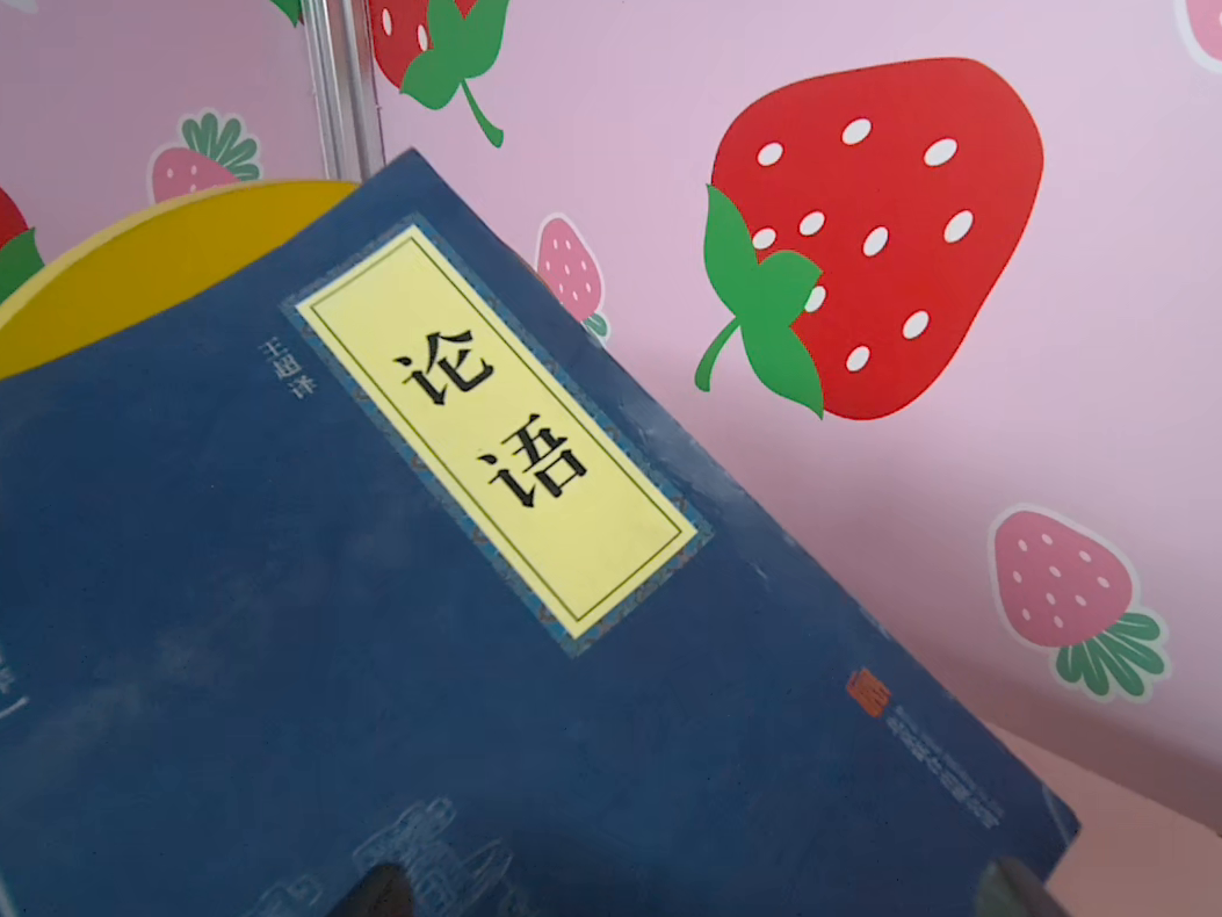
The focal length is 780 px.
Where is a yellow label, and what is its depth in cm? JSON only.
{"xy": [549, 488], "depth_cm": 15.0}
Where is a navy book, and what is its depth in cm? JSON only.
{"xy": [371, 598], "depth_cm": 13.5}
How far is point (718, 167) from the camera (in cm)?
43.8
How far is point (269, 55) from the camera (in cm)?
56.1
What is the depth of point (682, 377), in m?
0.494
